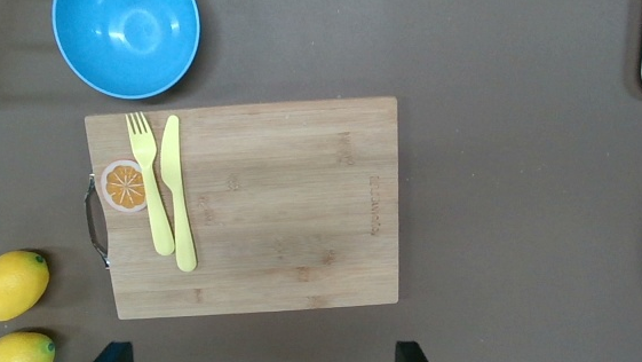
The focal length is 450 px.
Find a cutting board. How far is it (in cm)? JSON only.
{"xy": [293, 181], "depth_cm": 48.1}
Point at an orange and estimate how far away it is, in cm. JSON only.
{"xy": [123, 185], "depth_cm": 47.4}
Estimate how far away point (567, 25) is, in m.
0.463
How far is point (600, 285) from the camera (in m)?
0.530
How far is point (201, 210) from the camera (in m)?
0.486
